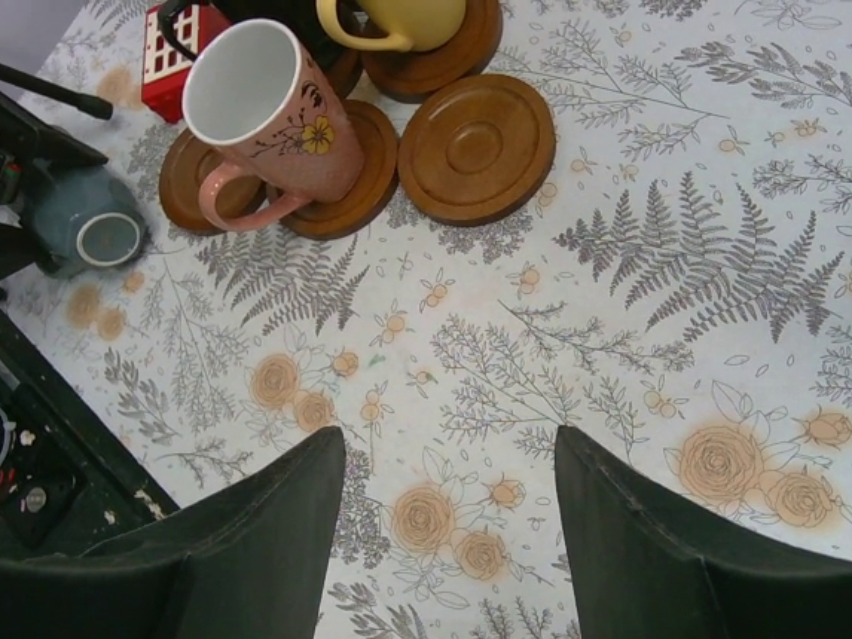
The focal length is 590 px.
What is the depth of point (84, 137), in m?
0.545
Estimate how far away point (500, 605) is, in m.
0.329
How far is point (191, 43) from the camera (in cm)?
47.4
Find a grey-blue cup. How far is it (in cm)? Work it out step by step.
Location: (82, 211)
Endpoints: (35, 235), (127, 189)
Size in pixels = sqrt((127 - 35)^2 + (235 - 189)^2) = 103 px
Physical size: about 7.4 cm
Distance = focal length * physical size / size in pixels = 590 * 7.4 / 103 = 42.4 cm
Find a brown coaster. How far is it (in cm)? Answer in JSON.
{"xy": [405, 75], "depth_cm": 42.3}
